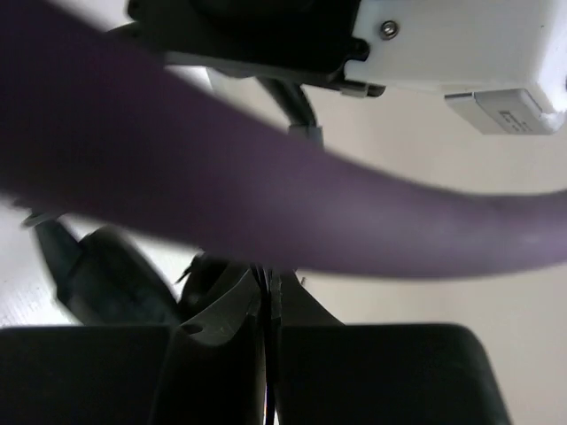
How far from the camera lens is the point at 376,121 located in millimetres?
478

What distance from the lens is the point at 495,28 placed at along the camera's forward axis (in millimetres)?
91

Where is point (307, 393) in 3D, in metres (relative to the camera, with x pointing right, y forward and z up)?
(0.002, 0.030, -0.015)

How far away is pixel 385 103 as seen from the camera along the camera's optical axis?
460 mm

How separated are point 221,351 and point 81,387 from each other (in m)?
0.016

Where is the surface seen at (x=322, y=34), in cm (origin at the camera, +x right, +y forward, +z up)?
(1.2, 10.7, 5.5)

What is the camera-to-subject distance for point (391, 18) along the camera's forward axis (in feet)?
0.336

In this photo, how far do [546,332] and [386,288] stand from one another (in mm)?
221

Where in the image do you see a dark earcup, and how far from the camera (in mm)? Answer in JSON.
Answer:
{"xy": [115, 275], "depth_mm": 192}

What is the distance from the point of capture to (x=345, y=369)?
0.031 meters

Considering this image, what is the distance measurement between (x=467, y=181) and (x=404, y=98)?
13.3 centimetres

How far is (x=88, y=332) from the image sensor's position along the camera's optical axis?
0.034 meters

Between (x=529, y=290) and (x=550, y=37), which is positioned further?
(x=529, y=290)

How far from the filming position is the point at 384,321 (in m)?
0.618

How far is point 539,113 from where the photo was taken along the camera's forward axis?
10.1 centimetres

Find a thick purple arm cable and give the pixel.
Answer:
(283,212)

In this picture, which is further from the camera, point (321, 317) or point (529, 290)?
point (529, 290)

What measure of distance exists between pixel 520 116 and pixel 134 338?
118 mm

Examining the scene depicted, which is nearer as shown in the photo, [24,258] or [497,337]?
[24,258]
